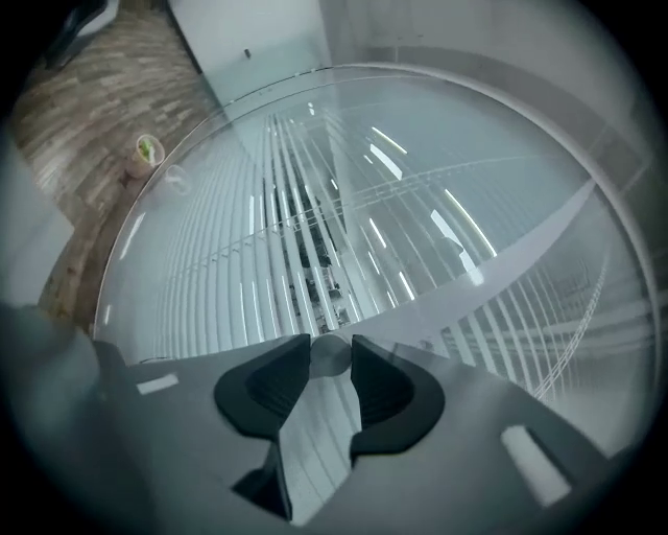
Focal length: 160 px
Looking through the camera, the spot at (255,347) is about 7.8 centimetres away.
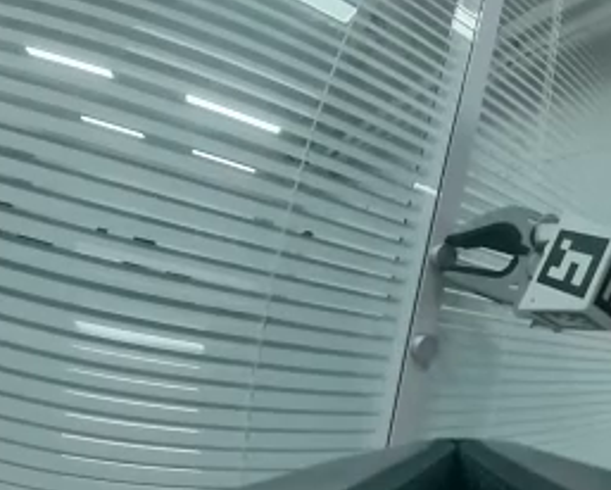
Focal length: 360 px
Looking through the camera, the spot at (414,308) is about 38.7 centimetres away.
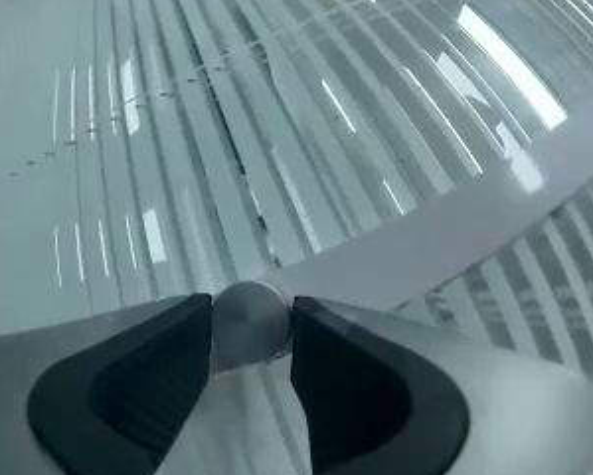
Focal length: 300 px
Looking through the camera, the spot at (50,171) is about 17.6 centimetres away.
